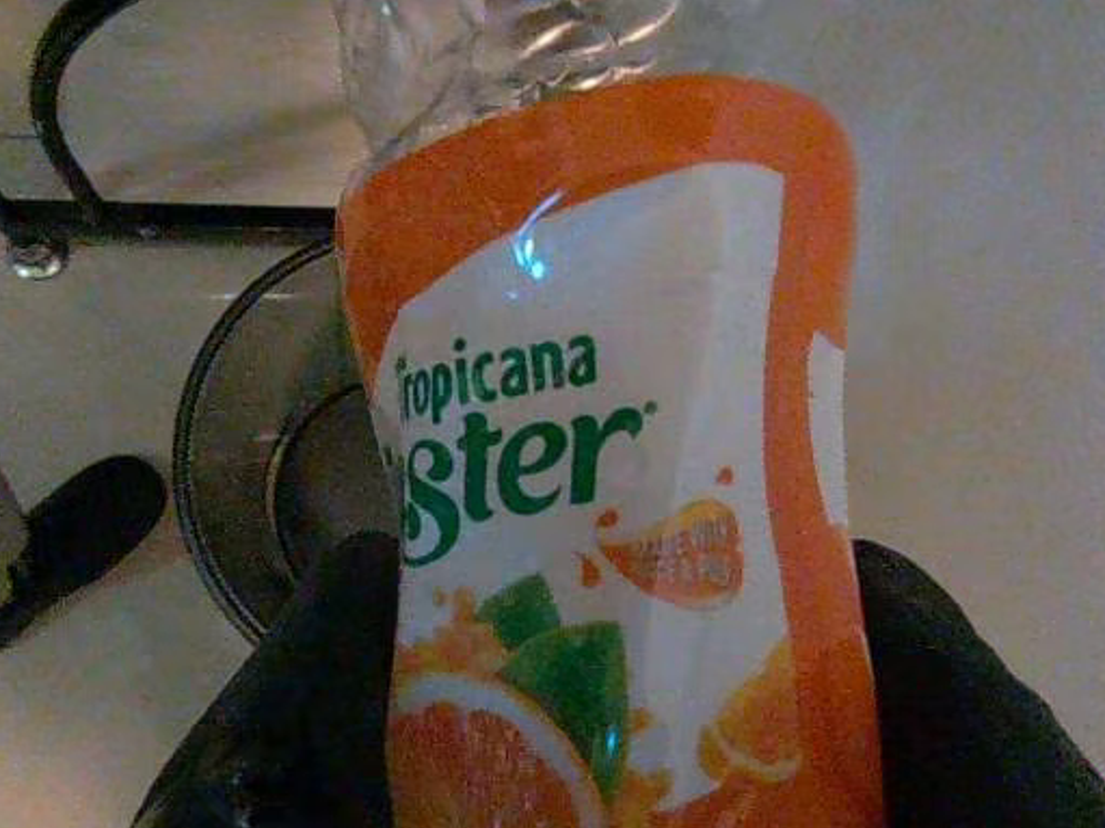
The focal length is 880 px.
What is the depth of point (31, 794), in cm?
59.9
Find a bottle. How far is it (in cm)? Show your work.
Location: (595, 225)
Edge pixels: (402, 525), (843, 506)
Span in the image = √((843 - 402)² + (525 - 506)²) = 441 px
Physical span ≈ 3.8 cm
Depth = focal length · physical span / span in the image = 880 · 3.8 / 441 = 7.6 cm
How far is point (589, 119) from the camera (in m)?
0.076
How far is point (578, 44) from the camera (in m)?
0.086
